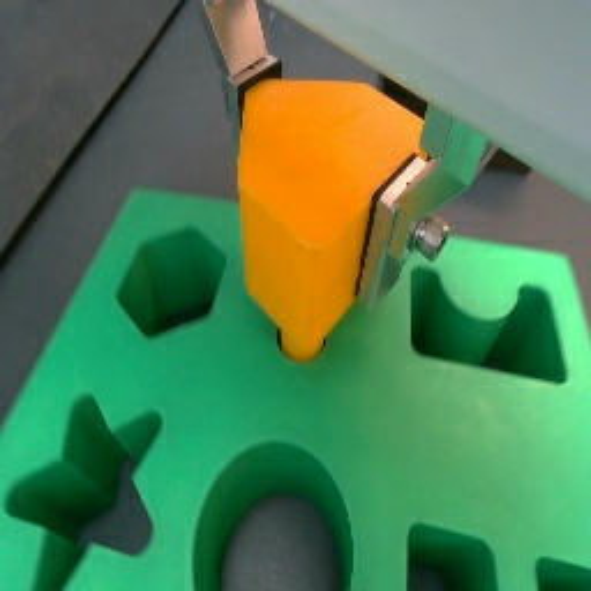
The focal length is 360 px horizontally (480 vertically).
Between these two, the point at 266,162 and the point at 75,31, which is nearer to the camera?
the point at 266,162

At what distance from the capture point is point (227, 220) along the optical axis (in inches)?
7.55

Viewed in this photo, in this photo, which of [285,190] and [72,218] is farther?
[72,218]

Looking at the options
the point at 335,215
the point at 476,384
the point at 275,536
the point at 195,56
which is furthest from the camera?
the point at 195,56

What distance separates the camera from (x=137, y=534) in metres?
0.17

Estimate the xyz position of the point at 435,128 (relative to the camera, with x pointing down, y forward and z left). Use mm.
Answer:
(-32, 90, -37)

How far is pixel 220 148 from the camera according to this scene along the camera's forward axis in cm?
30.3

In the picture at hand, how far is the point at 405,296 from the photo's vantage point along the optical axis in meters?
0.16

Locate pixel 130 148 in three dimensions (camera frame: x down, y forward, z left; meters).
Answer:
(-0.096, 0.308, 0.136)

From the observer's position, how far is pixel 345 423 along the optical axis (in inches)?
5.40

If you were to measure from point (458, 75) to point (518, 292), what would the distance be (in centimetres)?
12.9

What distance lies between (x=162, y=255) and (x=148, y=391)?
6.8cm

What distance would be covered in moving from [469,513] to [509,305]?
0.245 feet

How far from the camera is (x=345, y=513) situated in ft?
0.42

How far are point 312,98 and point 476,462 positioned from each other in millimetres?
117

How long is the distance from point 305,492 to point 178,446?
0.202ft

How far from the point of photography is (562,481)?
125mm

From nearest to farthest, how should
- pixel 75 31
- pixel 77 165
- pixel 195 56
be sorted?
pixel 77 165 < pixel 75 31 < pixel 195 56

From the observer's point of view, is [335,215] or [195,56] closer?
[335,215]

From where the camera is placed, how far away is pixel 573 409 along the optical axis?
0.14m

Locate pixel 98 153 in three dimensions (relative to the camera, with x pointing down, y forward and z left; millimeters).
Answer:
(-93, 307, 163)

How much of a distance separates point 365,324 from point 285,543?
8.3 centimetres

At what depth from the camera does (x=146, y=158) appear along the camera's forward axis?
0.30m
